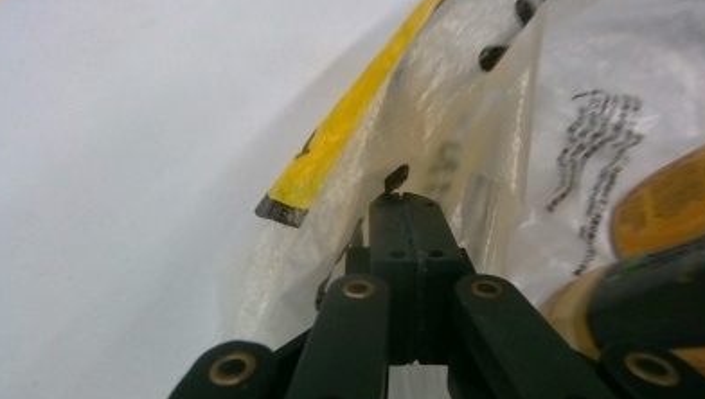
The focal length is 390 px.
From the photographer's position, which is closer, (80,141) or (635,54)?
(80,141)

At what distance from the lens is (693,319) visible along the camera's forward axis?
78 millimetres

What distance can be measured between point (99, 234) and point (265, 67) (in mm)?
100

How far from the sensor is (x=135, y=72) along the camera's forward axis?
6.98 inches

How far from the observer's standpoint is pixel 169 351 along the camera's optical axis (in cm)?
12.4

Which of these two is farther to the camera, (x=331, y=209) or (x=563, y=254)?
(x=563, y=254)

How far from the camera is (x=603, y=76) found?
0.198 m

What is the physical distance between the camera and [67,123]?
0.530ft

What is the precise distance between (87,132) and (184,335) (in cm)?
9.5

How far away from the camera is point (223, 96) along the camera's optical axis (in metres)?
0.175

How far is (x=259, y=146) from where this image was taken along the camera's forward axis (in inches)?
6.45

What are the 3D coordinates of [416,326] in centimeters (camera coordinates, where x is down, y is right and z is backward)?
(2.6, 1.3, -7.9)

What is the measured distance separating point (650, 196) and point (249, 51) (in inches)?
7.14

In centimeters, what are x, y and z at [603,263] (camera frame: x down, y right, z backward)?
(2.4, 9.5, -14.5)

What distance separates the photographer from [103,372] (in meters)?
0.120

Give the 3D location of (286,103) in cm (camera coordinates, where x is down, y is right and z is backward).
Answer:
(-4.3, -2.9, -17.6)

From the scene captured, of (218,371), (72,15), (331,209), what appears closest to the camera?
(218,371)

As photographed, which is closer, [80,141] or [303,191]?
[303,191]

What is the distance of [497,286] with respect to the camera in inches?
2.81

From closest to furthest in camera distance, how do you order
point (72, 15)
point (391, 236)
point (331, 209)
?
point (391, 236), point (331, 209), point (72, 15)

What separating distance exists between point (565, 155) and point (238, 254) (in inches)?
5.65

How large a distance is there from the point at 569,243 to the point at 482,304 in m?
0.103

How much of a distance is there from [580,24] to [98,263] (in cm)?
26.1
